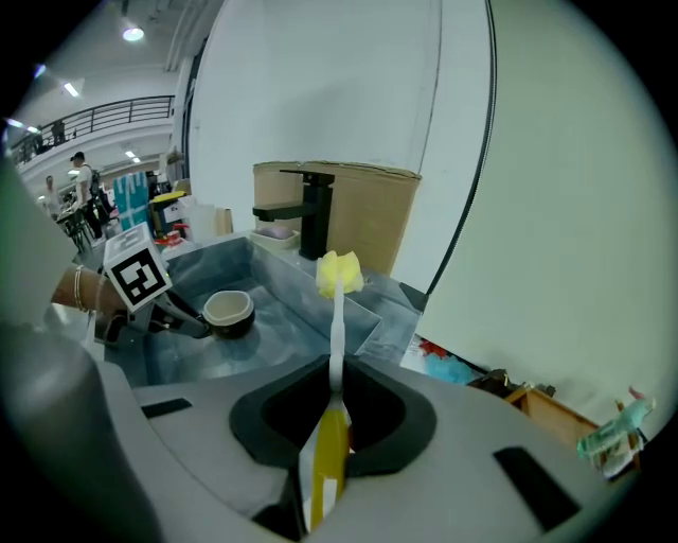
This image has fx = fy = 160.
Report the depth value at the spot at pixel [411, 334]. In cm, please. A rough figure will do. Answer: 20 cm
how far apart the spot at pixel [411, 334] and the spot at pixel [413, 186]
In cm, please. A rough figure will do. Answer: 25 cm
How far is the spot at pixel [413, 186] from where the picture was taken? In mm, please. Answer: 250 mm
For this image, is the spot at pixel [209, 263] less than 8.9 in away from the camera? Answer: nope
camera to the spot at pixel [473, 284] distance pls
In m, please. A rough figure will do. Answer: 0.40 m
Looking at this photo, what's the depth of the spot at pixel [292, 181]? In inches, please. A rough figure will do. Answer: 16 in
